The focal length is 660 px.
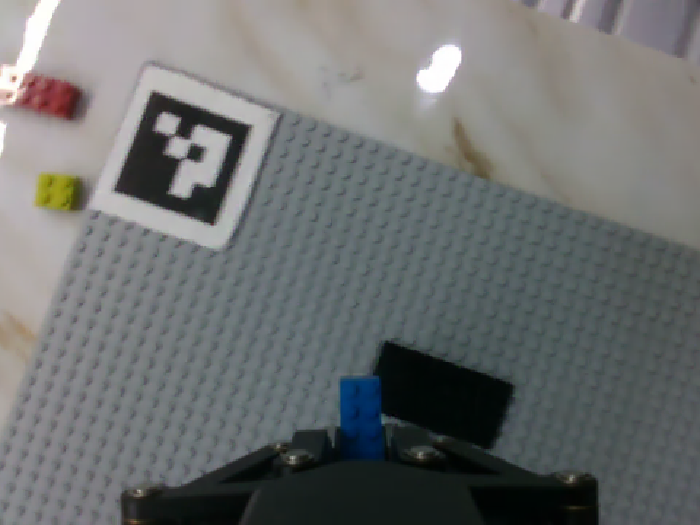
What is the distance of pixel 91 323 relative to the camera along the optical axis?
0.307 metres

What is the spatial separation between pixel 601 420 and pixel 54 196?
27.2 centimetres

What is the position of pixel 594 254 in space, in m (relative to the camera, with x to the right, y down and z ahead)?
(0.117, -0.004, 0.311)

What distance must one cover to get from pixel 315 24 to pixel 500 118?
0.100 m

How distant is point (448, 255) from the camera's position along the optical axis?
311mm

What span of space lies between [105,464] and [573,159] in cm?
26.0

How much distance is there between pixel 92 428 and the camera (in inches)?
12.08

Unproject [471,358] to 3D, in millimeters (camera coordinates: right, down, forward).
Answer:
(57, 45, 308)

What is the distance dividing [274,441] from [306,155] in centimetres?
13.4

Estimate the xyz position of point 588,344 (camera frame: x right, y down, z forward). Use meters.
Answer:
(0.113, 0.039, 0.308)

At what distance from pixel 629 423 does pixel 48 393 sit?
0.269 metres

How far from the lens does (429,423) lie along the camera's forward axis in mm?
303

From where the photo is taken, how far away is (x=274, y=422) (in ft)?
1.001

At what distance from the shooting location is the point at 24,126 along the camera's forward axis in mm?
314

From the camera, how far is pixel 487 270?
0.310 m

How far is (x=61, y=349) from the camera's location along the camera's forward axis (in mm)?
307

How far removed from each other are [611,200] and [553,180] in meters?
0.030

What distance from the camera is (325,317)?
0.309m
